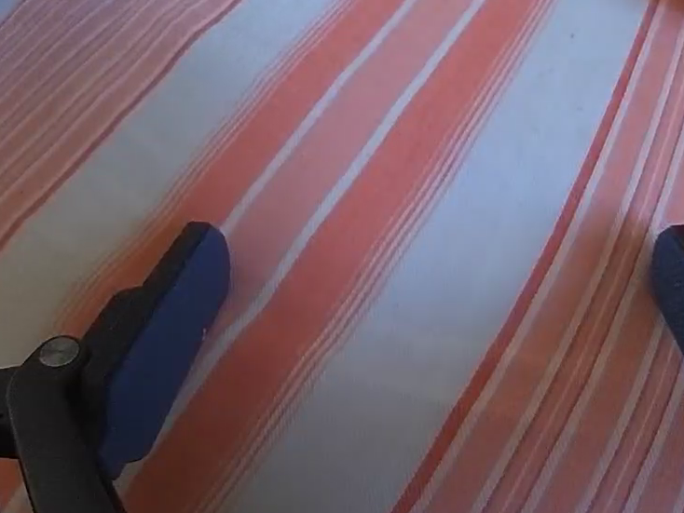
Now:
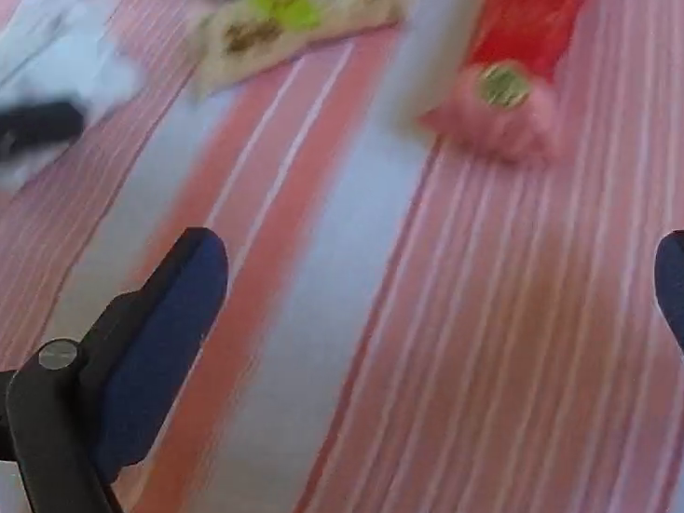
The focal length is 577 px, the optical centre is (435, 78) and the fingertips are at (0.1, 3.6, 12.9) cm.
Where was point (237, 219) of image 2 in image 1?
[434, 18]
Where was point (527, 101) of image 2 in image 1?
out of view
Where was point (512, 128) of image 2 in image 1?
out of view
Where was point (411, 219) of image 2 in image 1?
[636, 52]
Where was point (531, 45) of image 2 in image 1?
out of view
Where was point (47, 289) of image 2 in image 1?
[160, 52]
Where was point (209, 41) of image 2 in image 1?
out of view
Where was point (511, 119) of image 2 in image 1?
out of view
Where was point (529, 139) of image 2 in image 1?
out of view
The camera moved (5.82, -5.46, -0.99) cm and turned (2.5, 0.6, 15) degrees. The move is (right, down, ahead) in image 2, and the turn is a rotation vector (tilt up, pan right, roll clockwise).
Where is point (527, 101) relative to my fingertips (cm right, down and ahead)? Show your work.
Match in image 1: out of view, so can't triangulate
Depth ≈ 15.4 cm
Right of the camera = (x - centre x) * depth / focal length = (527 - 435) * 15.4 / 577 = 2.5 cm
Down from the camera = (y - centre y) * depth / focal length = (101 - 78) * 15.4 / 577 = 0.6 cm
From the fingertips = (right, down, depth) - fingertips = (2.5, 0.6, 15.4) - (0.1, 3.6, 12.9) = (2.4, -3.0, 2.5) cm
Between the fingers? no
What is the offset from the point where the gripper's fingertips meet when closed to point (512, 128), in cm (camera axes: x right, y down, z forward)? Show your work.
Match in image 1: out of view, so can't triangulate
Depth ≈ 15.5 cm
Right of the camera = (x - centre x) * depth / focal length = (512 - 435) * 15.5 / 577 = 2.1 cm
Down from the camera = (y - centre y) * depth / focal length = (128 - 78) * 15.5 / 577 = 1.3 cm
From the fingertips = (right, down, depth) - fingertips = (2.1, 1.3, 15.5) - (0.1, 3.6, 12.9) = (2.0, -2.3, 2.6) cm
Between the fingers? no
